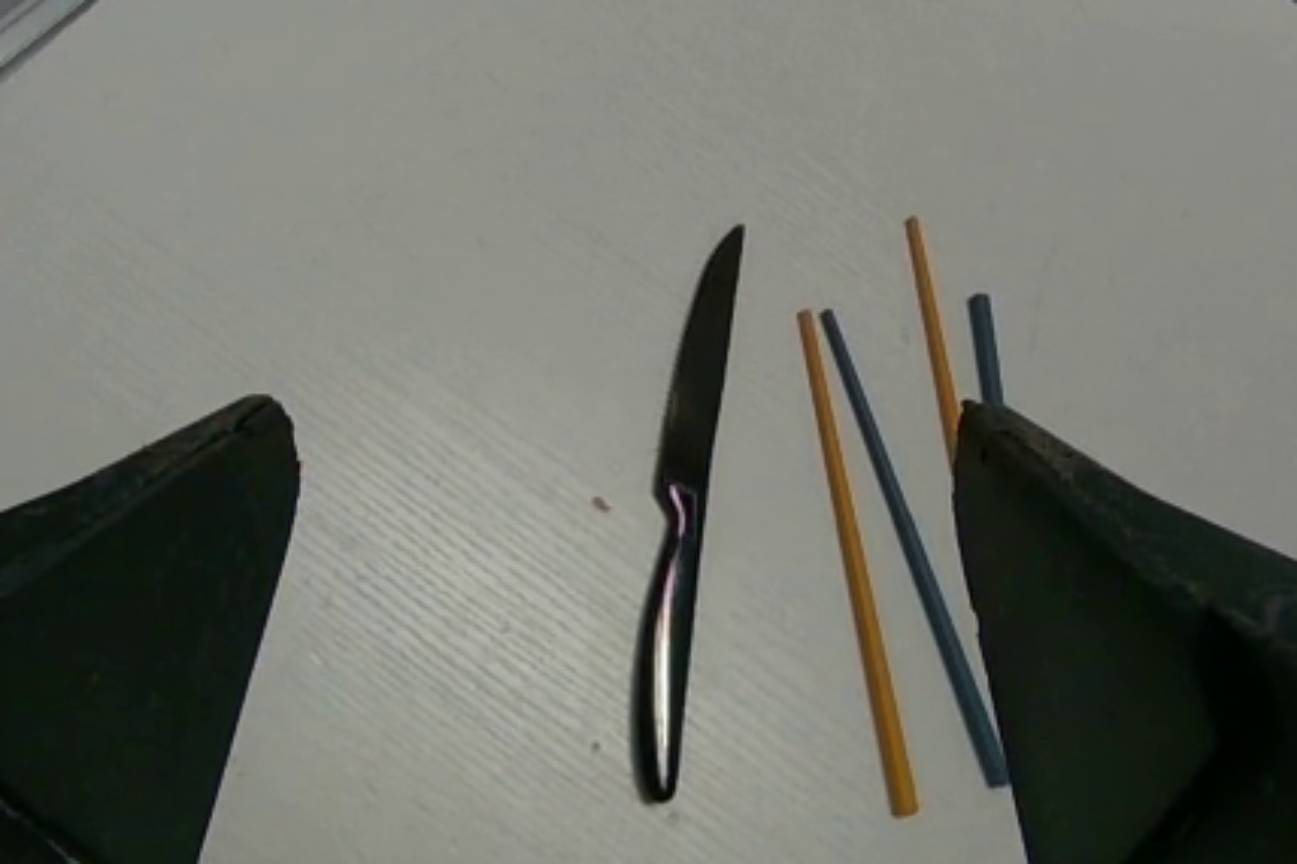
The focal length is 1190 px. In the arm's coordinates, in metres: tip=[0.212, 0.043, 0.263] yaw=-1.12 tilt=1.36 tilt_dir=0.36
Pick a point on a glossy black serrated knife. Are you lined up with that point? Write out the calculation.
Glossy black serrated knife: at (689, 435)
Spot straight below the gripper: (335, 687)
Gap right in the picture ~ 0.115 m
Gap up in the picture ~ 0.095 m
Picture right, in the arm's axes = (cos(yaw), sin(yaw)) = (cos(-1.12), sin(-1.12)) = (0.436, -0.900)
Picture up, in the arm's axes = (-sin(yaw), cos(yaw)) = (0.900, 0.436)
Move = gap right * picture right + gap up * picture up = 0.115 * (0.436, -0.900) + 0.095 * (0.900, 0.436) = (0.136, -0.062) m
Target = tip + move = (0.212, 0.043) + (0.136, -0.062) = (0.348, -0.019) m
Distance to move = sqrt(0.136**2 + (-0.062)**2) = 0.149 m
Lined up (within 0.02 m)? 0.149 >= 0.02, so no
